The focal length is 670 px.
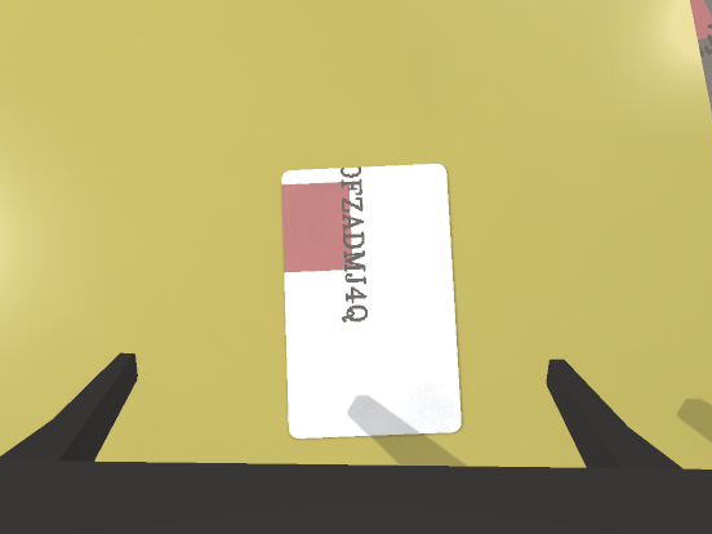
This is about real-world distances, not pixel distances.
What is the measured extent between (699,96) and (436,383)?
0.421 feet

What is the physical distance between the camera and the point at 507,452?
208 millimetres

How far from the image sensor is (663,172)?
0.218 meters

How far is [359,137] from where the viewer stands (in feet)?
0.726

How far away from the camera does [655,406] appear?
20.9cm

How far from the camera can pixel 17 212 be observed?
0.721 ft

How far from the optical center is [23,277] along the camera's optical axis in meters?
0.217

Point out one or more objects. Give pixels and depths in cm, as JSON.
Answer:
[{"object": "card", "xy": [369, 302], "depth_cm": 21.4}]

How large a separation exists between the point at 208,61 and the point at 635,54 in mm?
143

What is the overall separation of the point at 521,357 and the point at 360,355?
51mm

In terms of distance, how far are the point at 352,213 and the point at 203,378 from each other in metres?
0.071

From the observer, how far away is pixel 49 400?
0.212 m

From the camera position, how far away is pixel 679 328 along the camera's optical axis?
0.696 ft

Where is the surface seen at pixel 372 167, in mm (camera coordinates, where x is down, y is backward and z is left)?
(-33, -219, -5)

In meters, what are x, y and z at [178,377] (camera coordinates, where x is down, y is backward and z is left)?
(0.035, -0.213, 0.056)
